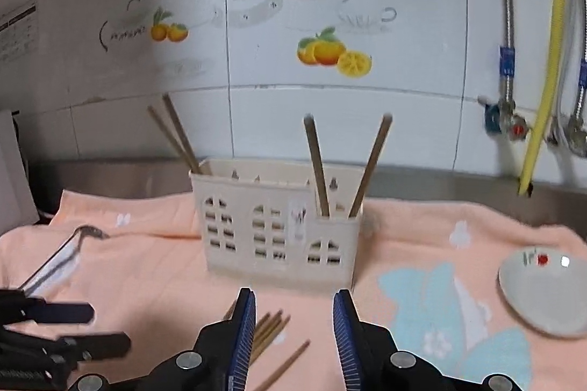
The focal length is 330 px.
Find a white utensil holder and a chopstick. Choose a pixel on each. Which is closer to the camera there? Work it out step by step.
White utensil holder: pixel (263, 225), depth: about 35.9 cm
Chopstick: pixel (359, 201), depth: about 31.4 cm
Depths: 31.4 < 35.9
Answer: chopstick
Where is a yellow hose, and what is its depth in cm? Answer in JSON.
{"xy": [556, 67], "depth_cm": 30.3}
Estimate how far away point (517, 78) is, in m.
0.355
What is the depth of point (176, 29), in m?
0.410
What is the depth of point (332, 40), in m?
0.390
